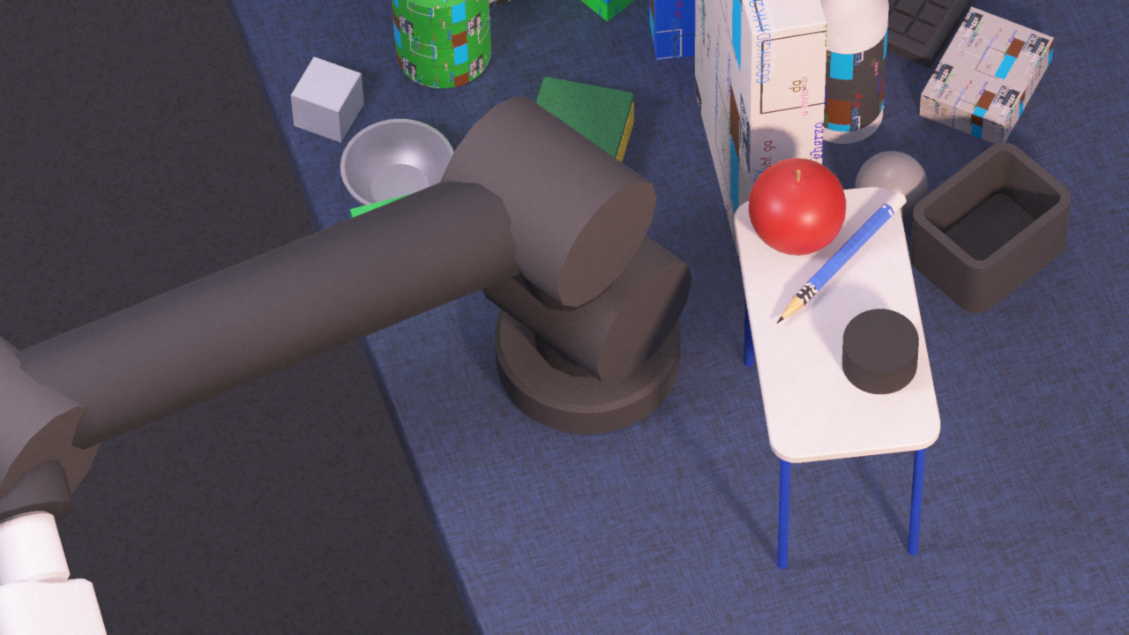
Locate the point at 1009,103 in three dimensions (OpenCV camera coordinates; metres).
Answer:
(0.330, -0.159, 3.766)

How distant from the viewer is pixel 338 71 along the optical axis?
378.1 centimetres

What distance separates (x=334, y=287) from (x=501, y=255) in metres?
0.12

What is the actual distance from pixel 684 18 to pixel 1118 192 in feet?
1.14

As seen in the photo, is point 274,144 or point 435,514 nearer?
point 435,514

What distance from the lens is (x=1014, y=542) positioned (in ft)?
11.75

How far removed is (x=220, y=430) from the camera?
447.5cm

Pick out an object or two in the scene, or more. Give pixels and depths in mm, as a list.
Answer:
- bowl (393, 160): 3775 mm
- box (986, 76): 3781 mm

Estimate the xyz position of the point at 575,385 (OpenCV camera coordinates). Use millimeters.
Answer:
(8, 49, 3622)

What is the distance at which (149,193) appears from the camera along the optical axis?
15.166ft

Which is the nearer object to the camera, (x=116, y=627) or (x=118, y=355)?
(x=118, y=355)

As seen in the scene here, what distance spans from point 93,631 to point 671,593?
42.6cm

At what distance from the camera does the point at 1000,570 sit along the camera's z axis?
3.57 meters

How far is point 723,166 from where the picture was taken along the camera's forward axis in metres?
3.72

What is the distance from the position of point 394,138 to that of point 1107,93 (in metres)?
0.54

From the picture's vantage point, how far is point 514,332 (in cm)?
364.9

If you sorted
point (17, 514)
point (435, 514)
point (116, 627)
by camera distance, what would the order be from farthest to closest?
point (116, 627) > point (435, 514) > point (17, 514)

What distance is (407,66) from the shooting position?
3807 mm
